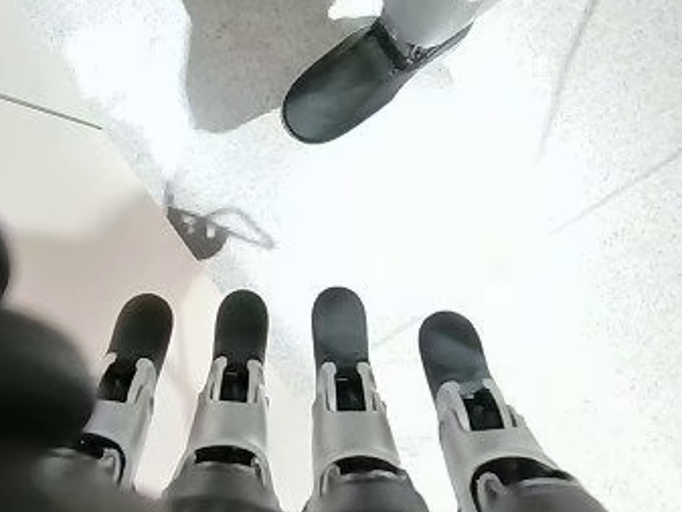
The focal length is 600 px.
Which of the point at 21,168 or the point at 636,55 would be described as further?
the point at 636,55

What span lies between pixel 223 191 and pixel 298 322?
0.142 meters

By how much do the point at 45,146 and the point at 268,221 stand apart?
24.5 centimetres

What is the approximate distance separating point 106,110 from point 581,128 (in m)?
0.417

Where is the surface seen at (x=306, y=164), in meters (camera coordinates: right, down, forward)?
(-0.033, -0.082, 0.558)

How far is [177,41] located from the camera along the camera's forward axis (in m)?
0.543

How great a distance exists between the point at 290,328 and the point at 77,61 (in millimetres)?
313

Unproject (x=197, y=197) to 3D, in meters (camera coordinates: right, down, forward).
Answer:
(-0.133, -0.055, 0.552)

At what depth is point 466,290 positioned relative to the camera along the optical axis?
1.889 ft

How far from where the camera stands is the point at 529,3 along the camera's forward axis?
0.563 m

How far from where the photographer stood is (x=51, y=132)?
0.357m

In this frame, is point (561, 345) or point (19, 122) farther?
point (561, 345)

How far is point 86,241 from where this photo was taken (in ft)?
1.096

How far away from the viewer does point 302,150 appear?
557 mm

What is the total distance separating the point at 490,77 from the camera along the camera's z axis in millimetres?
564

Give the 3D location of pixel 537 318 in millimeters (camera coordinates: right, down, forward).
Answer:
(174, 59, 581)

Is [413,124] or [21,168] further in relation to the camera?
[413,124]

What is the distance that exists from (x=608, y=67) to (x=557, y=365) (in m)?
0.258

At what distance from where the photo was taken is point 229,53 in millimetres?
547

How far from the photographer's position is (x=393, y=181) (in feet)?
1.852

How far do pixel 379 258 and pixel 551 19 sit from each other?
240mm
